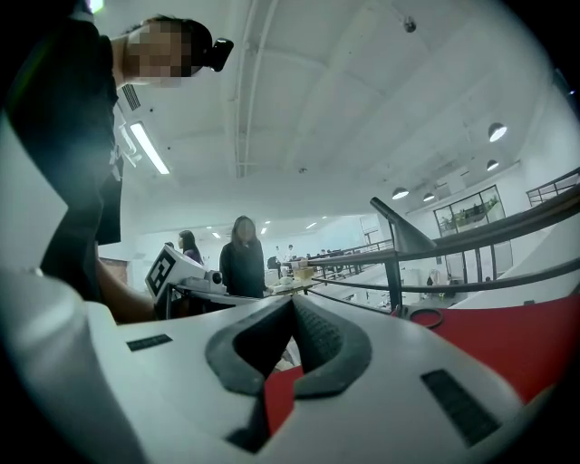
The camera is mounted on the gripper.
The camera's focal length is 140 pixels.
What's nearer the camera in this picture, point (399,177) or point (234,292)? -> Point (234,292)
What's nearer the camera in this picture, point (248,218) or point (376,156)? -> Point (248,218)
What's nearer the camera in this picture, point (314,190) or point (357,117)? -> Point (357,117)
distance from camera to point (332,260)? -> 1.23 meters
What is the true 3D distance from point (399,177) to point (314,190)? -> 3.42 meters
